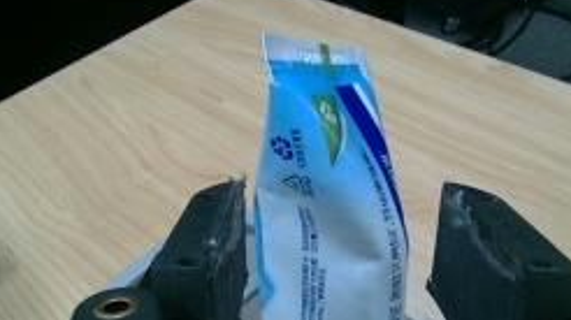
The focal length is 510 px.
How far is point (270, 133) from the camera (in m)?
0.11
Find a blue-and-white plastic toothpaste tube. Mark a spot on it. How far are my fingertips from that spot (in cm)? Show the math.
Where the fingertips would meet: at (340, 235), depth ≈ 11.2 cm
Blue-and-white plastic toothpaste tube: at (328, 202), depth ≈ 11.9 cm
Ahead = object depth − fingertip depth = 11.9 − 11.2 = 0.7 cm
Right of the fingertips ≈ -0.2 cm
Down from the fingertips ≈ -0.7 cm
Straight-line distance = √(ahead² + right² + down²) = √(0.7² + (-0.2)² + (-0.7)²) = 1.0 cm
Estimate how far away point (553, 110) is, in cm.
36.2
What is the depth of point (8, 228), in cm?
35.0
